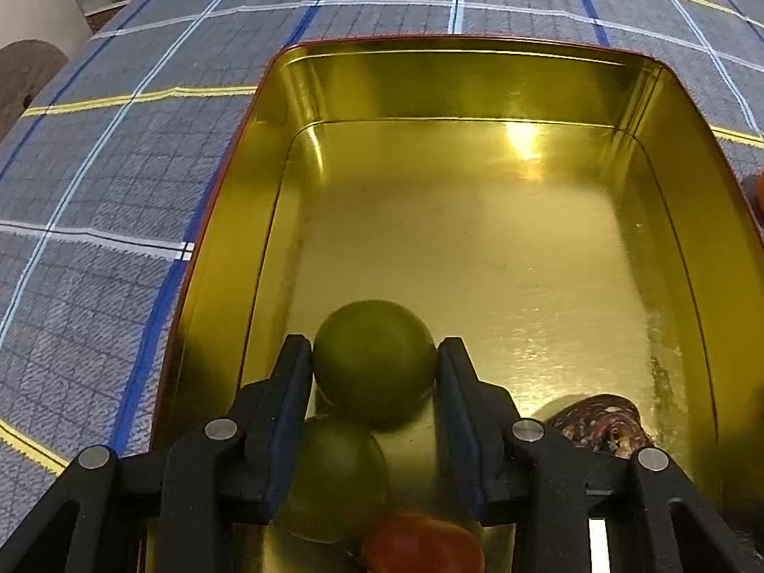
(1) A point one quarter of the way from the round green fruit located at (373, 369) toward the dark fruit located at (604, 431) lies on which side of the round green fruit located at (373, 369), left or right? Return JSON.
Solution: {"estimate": "right"}
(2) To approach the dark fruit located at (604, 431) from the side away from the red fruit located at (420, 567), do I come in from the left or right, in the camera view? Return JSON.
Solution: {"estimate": "right"}
